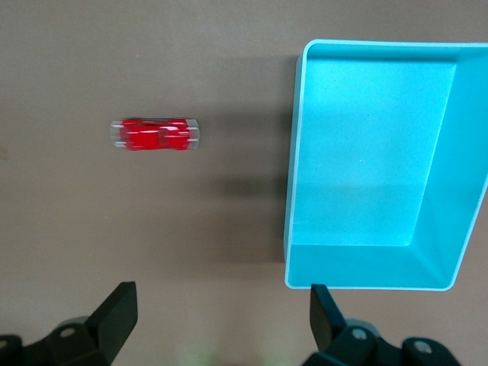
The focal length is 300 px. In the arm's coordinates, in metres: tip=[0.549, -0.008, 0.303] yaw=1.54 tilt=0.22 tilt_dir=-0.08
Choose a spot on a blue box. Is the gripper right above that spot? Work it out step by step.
Blue box: at (389, 154)
Spot straight below the gripper: (238, 158)
Offset right in the picture ≈ 0.231 m
Offset up in the picture ≈ 0.005 m
Picture right, in the arm's axes = (cos(yaw), sin(yaw)) = (cos(1.54), sin(1.54)) = (0.031, 1.000)
Picture up, in the arm's axes = (-sin(yaw), cos(yaw)) = (-1.000, 0.031)
Move = offset right × picture right + offset up × picture up = 0.231 × (0.031, 1.000) + 0.005 × (-1.000, 0.031) = (0.002, 0.231) m
New position = tip + move = (0.549, -0.008) + (0.002, 0.231) = (0.551, 0.223) m
Length of the move = √(0.002² + 0.231²) = 0.231 m
Lined up (within 0.02 m)? 0.231 ≥ 0.02, so no
